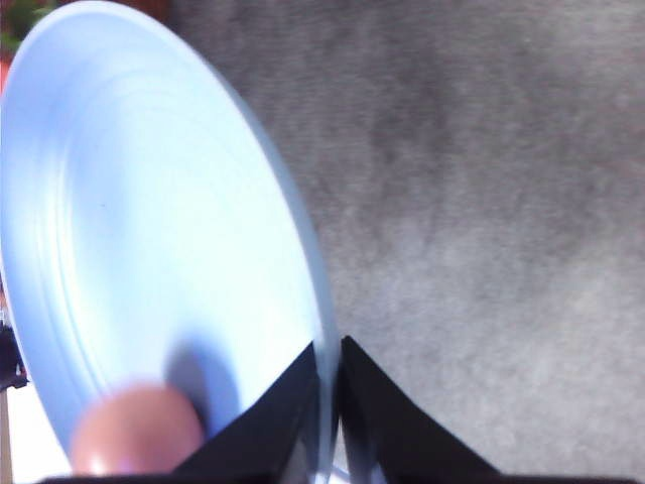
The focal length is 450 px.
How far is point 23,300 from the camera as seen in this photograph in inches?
8.37

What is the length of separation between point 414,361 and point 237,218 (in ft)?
0.365

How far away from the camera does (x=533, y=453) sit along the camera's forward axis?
18.0 cm

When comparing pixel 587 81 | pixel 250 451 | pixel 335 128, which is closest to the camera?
pixel 250 451

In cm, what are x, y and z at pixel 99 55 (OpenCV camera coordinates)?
(-7.5, -6.0, 14.8)

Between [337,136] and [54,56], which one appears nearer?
[54,56]

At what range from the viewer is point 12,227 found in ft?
0.684

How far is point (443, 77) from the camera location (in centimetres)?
18.2

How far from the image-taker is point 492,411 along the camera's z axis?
7.41 inches

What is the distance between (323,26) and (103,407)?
0.611 feet

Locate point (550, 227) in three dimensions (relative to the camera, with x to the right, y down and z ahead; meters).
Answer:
(0.079, -0.005, 0.166)

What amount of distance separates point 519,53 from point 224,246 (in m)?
0.125

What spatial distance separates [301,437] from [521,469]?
147 mm

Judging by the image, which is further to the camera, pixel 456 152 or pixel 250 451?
pixel 456 152

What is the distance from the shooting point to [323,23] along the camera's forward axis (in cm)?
21.3

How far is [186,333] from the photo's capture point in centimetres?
17.7

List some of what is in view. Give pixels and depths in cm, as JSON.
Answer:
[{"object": "plate", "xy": [122, 202], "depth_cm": 18.4}, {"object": "egg", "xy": [136, 429], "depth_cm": 16.3}]

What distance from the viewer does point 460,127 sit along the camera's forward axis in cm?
18.0
